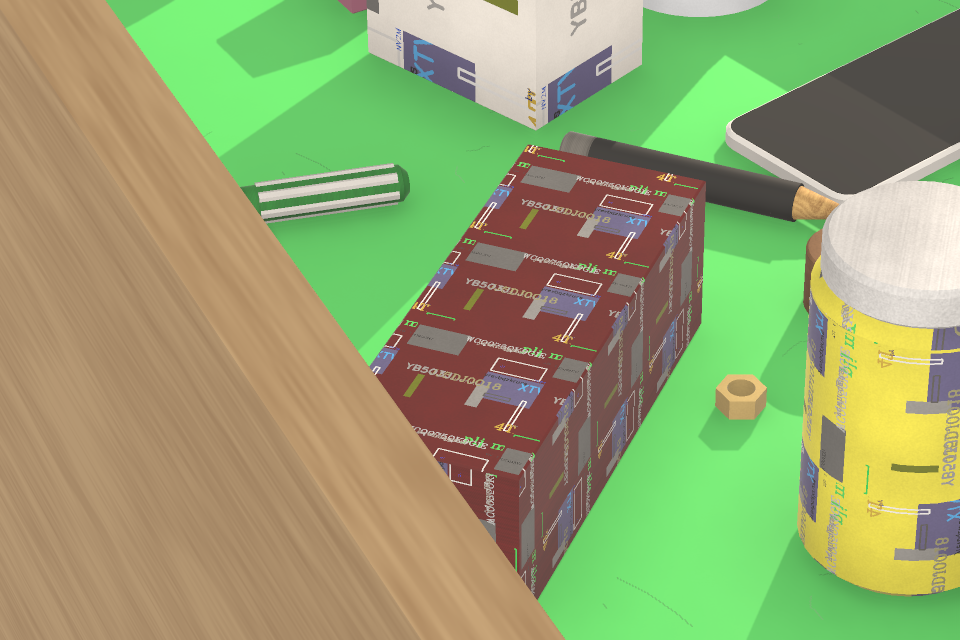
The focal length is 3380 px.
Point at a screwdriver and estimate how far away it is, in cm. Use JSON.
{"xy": [329, 192], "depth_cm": 132.3}
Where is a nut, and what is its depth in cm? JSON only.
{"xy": [740, 397], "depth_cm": 121.9}
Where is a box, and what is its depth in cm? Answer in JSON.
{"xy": [550, 341], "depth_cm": 115.2}
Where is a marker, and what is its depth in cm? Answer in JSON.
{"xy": [717, 177], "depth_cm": 132.5}
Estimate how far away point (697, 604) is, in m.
1.140
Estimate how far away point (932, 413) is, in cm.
108.9
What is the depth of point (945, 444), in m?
1.097
